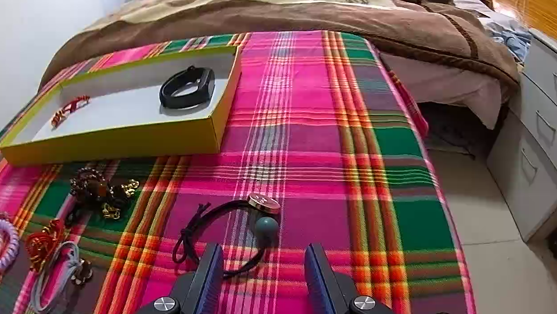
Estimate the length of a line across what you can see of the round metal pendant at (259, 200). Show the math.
Physical span ≈ 2.0 cm
Edge pixels: (248, 196), (280, 210)
Span in pixels = √((280 − 248)² + (210 − 196)²) = 35 px
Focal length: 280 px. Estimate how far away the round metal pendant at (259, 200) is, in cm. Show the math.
Depth = focal length × physical span ÷ span in pixels = 280 × 2.0 ÷ 35 = 16.0 cm
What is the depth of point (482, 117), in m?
0.655
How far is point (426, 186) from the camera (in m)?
0.168
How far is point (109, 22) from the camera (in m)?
0.786
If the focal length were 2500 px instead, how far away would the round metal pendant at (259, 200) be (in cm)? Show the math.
Depth = focal length × physical span ÷ span in pixels = 2500 × 2.0 ÷ 35 = 142.9 cm
